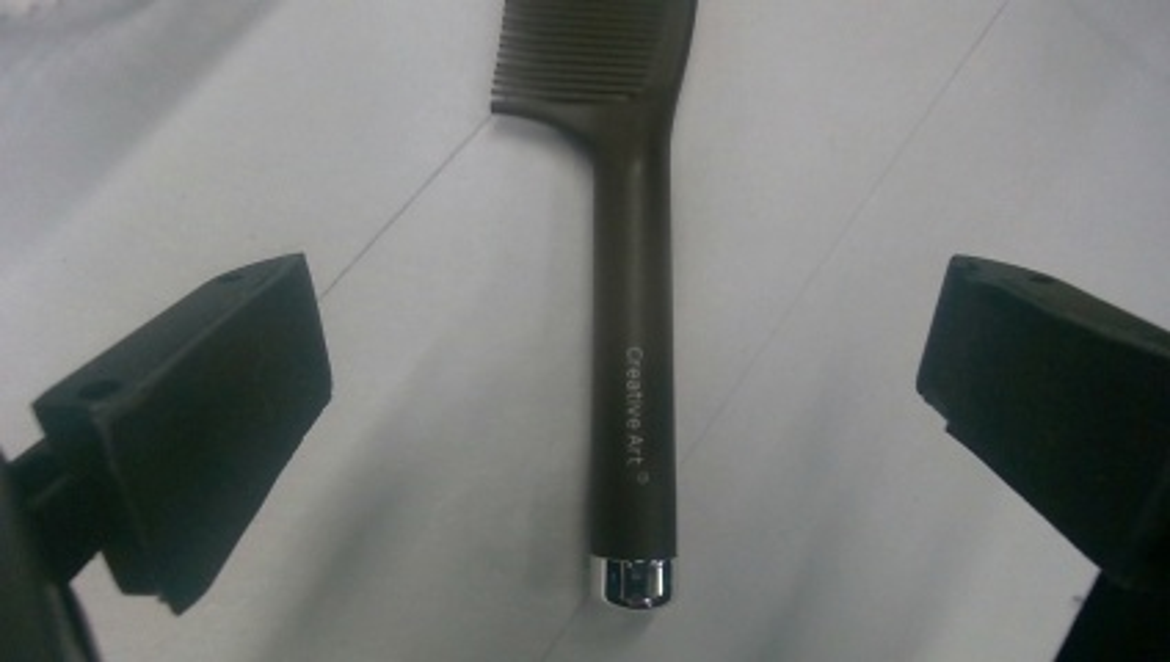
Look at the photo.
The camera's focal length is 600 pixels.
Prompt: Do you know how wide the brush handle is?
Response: Maybe 0.017 meters.

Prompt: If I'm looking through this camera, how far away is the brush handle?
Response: About 0.126 meters from the camera.

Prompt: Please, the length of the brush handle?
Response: It's about 0.093 meters long.

